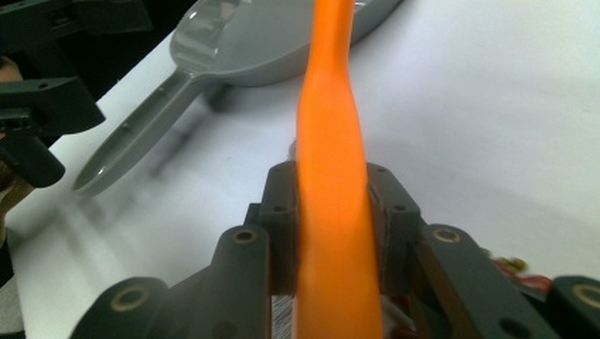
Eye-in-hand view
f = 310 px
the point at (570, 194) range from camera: 12cm.
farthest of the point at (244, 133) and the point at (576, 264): The point at (244, 133).
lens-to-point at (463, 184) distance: 13cm.
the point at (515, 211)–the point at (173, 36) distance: 27cm.
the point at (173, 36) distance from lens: 25cm.
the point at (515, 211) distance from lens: 12cm.
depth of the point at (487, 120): 14cm.
